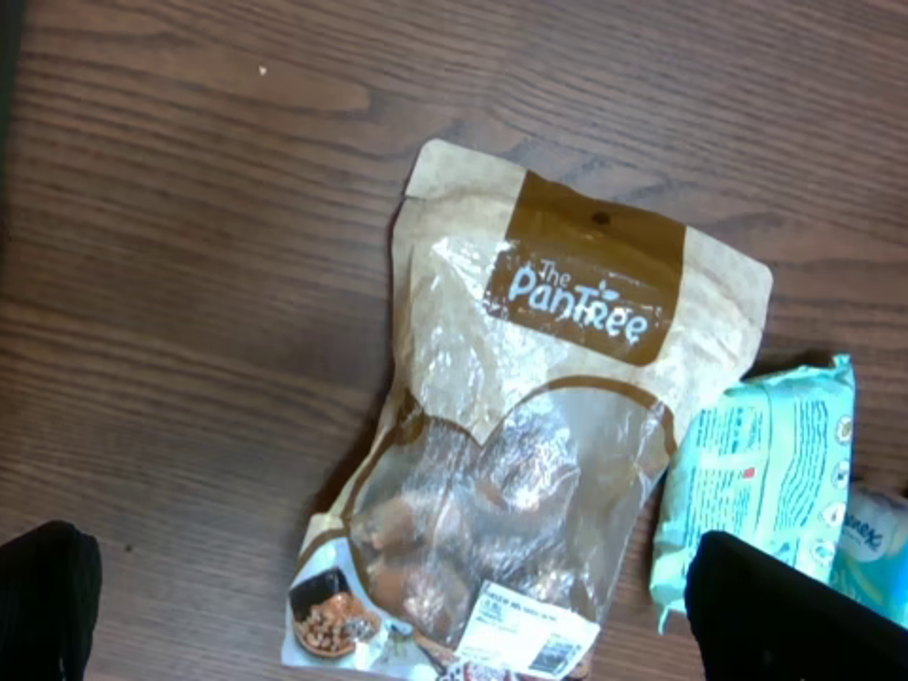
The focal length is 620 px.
Input: How close are the fingertips to the tan-and-brown snack pouch near x=579, y=311, distance-wise?
Output: 162 mm.
Input: Figure out the distance from the fingertips to the white label near x=528, y=636.
Output: 185 mm.
Input: The teal packet near x=759, y=466 — how far ahead of the fingertips along the approach axis?
Output: 135 mm.
